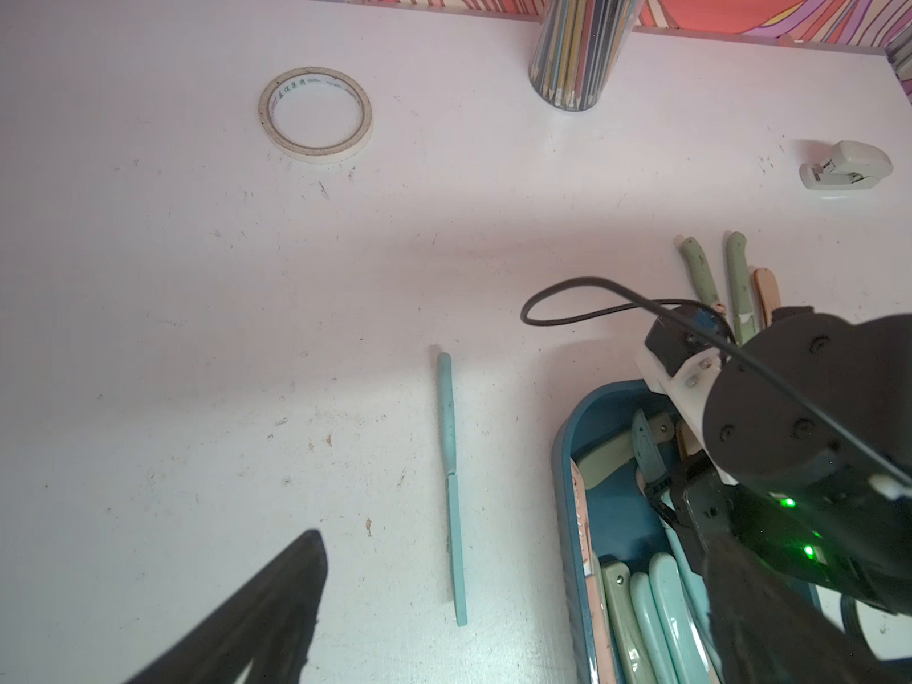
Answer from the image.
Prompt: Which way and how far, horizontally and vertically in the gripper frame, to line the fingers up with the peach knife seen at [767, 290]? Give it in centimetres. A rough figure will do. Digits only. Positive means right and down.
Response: 26, 5

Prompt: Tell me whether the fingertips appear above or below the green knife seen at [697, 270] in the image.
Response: below

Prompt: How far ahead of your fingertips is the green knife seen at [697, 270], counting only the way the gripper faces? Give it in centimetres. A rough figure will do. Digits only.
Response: 30

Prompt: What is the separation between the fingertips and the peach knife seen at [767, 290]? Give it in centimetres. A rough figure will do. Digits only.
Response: 40

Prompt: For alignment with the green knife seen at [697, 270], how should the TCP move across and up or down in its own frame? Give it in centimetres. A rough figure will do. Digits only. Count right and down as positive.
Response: 18, 3

